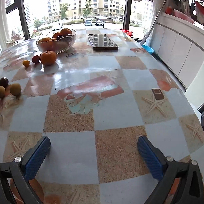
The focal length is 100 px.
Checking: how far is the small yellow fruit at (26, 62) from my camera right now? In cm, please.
20 centimeters
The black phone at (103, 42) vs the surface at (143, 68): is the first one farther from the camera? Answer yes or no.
Yes
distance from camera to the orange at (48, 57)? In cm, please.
19 centimeters
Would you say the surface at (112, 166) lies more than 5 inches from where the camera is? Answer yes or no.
No
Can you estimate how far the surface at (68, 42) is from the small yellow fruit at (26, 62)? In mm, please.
125 millimeters
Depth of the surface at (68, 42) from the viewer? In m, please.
0.23 meters
